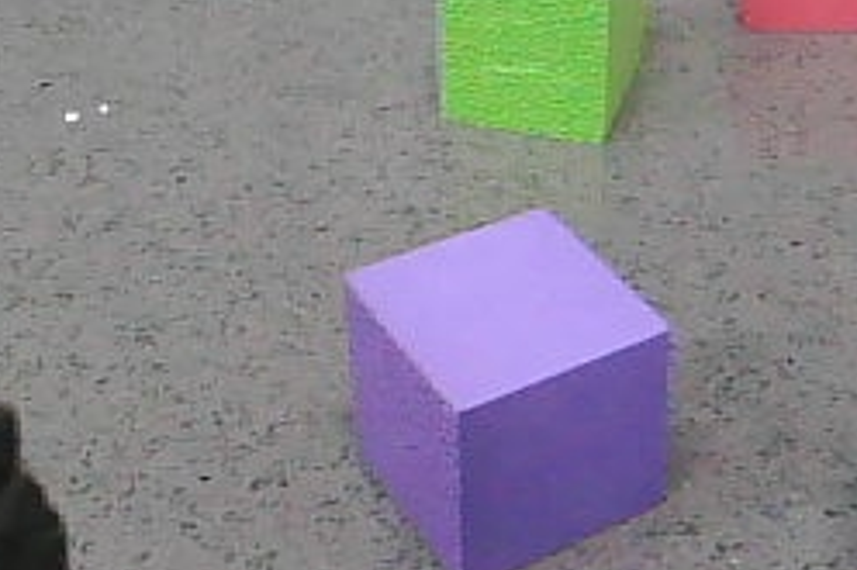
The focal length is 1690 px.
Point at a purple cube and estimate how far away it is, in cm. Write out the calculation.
Position in the image: (509, 361)
Opposite edges: (448, 240), (585, 538)
Size in pixels = √((585 - 448)² + (538 - 240)²) = 328 px
True size ≈ 8.3 cm
Depth = focal length · true size / size in pixels = 1690 · 8.3 / 328 = 42.8 cm
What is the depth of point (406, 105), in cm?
60.5
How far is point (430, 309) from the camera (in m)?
0.41
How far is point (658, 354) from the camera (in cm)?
40.9
